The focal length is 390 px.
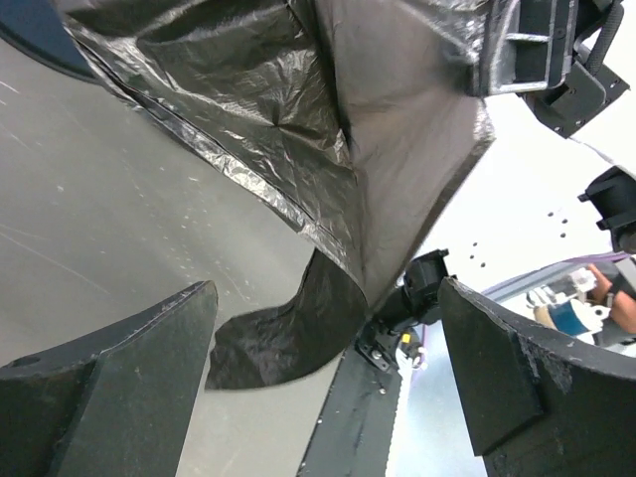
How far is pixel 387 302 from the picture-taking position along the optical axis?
2.009 ft

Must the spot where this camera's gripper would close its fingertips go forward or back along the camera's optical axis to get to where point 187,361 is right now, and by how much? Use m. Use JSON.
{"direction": "back", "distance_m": 0.030}

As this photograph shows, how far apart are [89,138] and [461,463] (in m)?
0.683

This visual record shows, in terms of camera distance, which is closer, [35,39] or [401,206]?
[401,206]

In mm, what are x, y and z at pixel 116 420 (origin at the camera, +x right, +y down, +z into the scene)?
(-44, 39, 81)

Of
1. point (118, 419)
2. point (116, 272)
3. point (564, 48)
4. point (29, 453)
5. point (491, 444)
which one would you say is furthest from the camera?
point (116, 272)

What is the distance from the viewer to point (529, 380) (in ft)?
0.271

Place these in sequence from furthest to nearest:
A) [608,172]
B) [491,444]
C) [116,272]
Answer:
[608,172], [116,272], [491,444]

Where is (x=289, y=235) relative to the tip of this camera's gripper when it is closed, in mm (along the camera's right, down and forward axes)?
(-52, -25, 445)

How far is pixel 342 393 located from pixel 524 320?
0.438 metres

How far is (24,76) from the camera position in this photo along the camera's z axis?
1.373ft

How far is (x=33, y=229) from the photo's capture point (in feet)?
1.136

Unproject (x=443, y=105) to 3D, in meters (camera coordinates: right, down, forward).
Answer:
(0.050, -0.055, 0.159)

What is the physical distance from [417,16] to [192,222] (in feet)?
1.261

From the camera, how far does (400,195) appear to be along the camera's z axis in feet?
0.538

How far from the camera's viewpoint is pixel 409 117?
6.58 inches

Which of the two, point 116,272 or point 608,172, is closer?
point 116,272

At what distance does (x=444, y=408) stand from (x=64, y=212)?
0.605 meters

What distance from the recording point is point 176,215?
0.465 m

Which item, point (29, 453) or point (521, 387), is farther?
point (521, 387)

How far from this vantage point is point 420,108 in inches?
6.46

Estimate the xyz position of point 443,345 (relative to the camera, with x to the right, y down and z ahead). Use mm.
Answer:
(230, 203, 740)

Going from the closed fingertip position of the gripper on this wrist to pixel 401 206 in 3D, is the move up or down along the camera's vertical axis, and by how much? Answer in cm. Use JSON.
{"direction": "up", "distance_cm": 3.3}

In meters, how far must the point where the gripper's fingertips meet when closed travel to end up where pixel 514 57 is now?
0.157

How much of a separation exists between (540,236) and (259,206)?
15.20 inches

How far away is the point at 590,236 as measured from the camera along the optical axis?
18.42 inches
